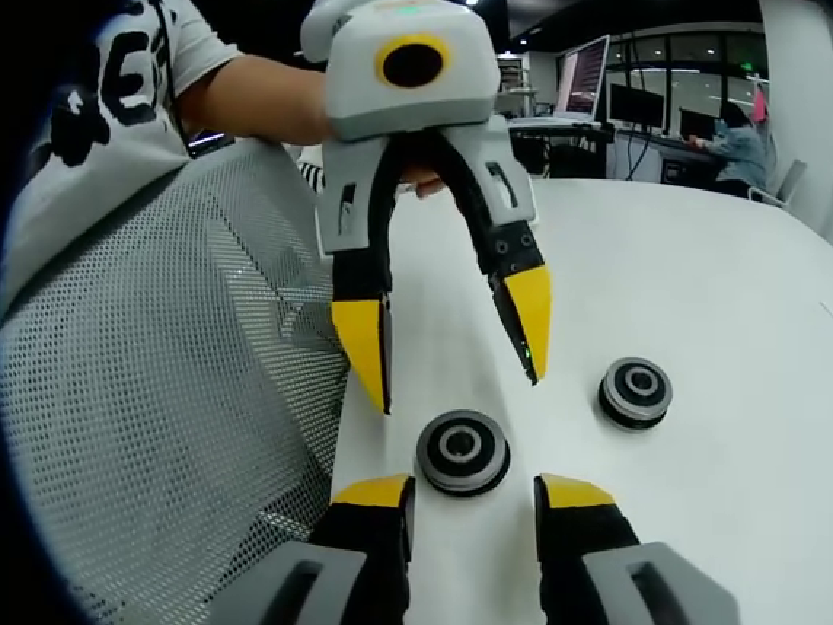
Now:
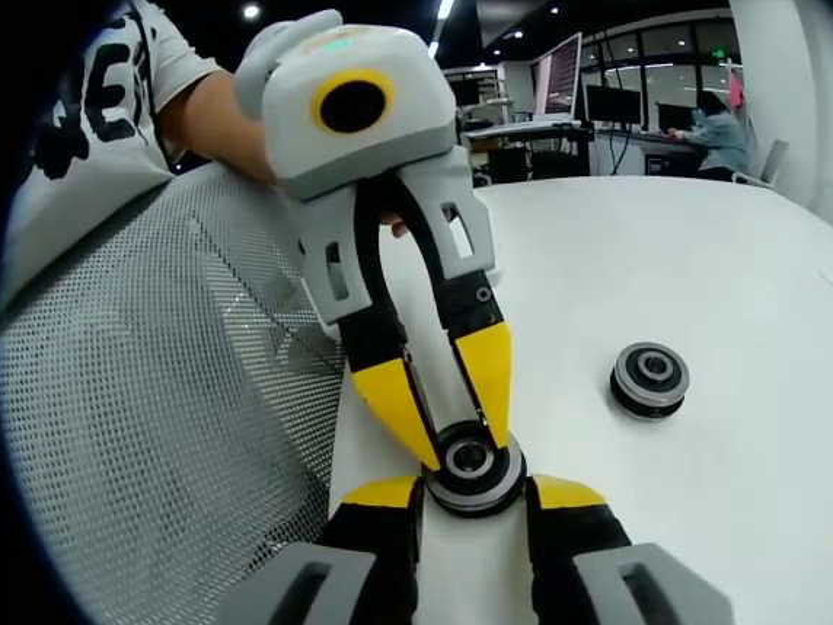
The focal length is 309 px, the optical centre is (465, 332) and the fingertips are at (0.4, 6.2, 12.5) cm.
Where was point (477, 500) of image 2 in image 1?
[465, 482]
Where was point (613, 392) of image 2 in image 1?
[601, 403]
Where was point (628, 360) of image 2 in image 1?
[616, 374]
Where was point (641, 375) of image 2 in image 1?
[627, 389]
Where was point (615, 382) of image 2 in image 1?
[603, 393]
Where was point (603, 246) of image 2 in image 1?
[610, 255]
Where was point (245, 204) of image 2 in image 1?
[263, 184]
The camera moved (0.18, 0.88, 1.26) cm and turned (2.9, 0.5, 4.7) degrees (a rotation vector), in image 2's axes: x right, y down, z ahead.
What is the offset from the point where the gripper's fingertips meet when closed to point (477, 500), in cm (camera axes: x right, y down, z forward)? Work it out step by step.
In image 1: (465, 482)
Lens distortion: too large to triangulate
Estimated depth ≈ 10.5 cm
Right of the camera ≈ 0.4 cm
Down from the camera ≈ 6.4 cm
Offset = (right, down, depth) − fingertips = (0.4, 6.4, 10.5) − (0.4, 6.2, 12.5) = (0.0, 0.2, -2.0) cm
Between the fingers? yes
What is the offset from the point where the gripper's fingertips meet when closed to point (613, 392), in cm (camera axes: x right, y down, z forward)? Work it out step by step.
In image 1: (601, 403)
Lens distortion: too large to triangulate
Estimated depth ≈ 14.2 cm
Right of the camera ≈ 7.5 cm
Down from the camera ≈ 3.0 cm
Offset = (right, down, depth) − fingertips = (7.5, 3.0, 14.2) − (0.4, 6.2, 12.5) = (7.1, -3.2, 1.7) cm
Between the fingers? no
